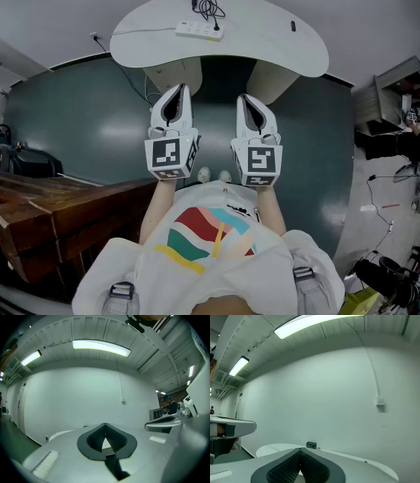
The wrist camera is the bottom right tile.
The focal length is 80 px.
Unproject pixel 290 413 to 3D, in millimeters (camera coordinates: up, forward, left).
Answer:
(-210, 1090, 351)

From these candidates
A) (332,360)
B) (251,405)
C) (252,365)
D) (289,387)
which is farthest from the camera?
(252,365)

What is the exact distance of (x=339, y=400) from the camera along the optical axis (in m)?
0.92

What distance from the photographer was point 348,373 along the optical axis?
0.98m

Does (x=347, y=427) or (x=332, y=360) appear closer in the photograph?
(x=347, y=427)

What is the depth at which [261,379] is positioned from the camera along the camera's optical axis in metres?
1.72

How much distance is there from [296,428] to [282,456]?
39.53 inches

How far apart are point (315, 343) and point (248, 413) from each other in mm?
2266

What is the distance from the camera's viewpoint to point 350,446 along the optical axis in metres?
0.72

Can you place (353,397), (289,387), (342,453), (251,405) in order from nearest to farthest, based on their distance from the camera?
(342,453) → (353,397) → (289,387) → (251,405)

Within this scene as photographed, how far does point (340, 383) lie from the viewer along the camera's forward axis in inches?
38.54

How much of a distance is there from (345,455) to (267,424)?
130.6 cm

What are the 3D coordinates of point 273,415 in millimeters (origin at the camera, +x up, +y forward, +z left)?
(-279, 1206, 733)

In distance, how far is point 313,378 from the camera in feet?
3.74

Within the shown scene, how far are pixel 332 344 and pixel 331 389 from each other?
2.789 ft

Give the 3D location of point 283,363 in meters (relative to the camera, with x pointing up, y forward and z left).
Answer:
(0.787, 1.535, 0.651)

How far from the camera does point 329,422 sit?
879 mm

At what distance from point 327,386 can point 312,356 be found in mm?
646

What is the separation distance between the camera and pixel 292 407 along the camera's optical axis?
1109 millimetres

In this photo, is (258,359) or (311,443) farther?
(258,359)

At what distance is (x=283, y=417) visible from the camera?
111.5cm

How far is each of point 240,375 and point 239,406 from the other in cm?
129.0

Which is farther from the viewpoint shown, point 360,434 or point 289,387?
point 289,387
